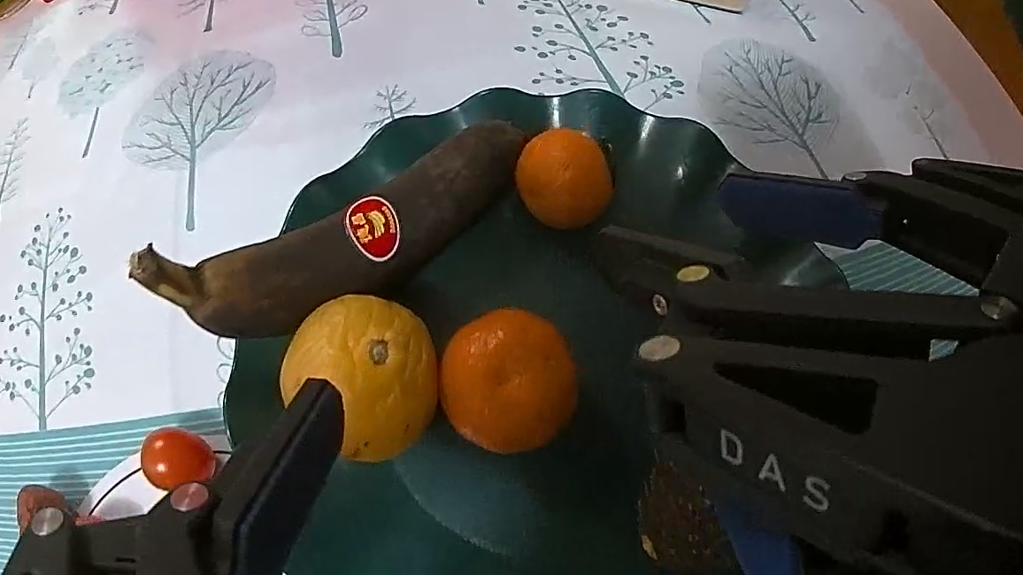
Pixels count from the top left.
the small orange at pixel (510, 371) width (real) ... 4.2 cm
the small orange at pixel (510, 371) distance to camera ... 16.0 cm
